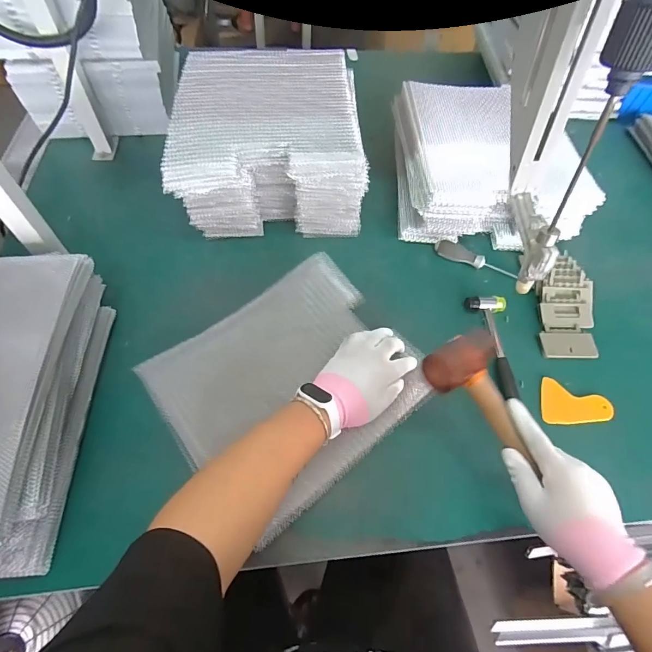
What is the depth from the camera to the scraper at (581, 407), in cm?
55.4
